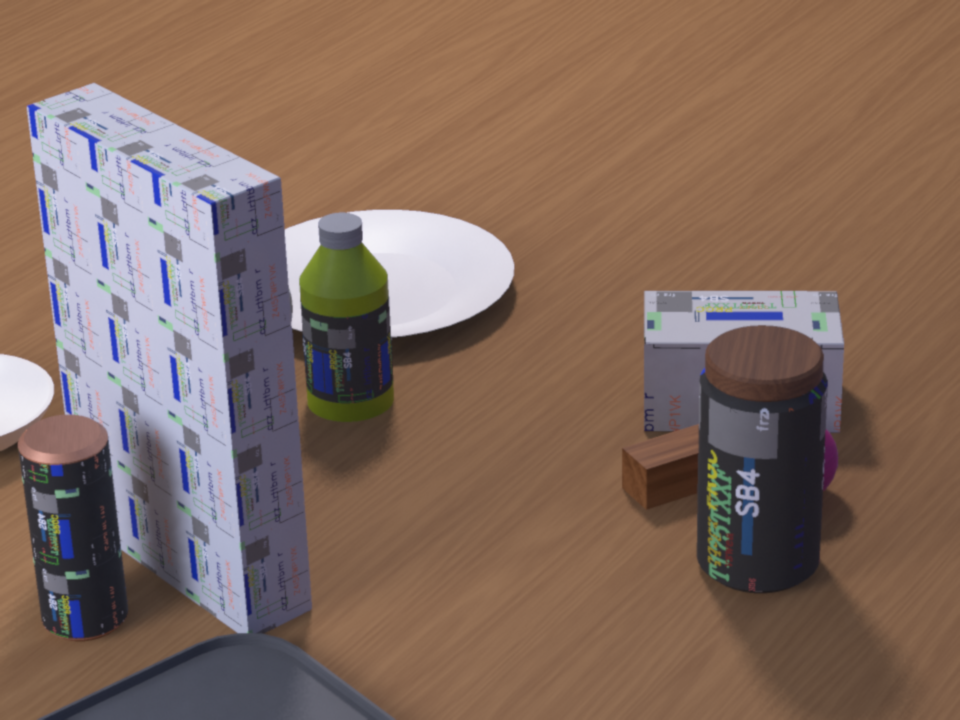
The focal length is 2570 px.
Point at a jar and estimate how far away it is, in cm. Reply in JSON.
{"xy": [761, 458], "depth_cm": 153.2}
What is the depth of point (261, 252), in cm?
145.0
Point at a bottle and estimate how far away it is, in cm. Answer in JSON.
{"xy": [346, 325], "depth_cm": 174.3}
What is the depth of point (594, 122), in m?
2.21
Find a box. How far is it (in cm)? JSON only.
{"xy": [179, 347], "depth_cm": 149.6}
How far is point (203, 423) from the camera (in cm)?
150.6
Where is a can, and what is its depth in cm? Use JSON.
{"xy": [73, 527], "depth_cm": 151.8}
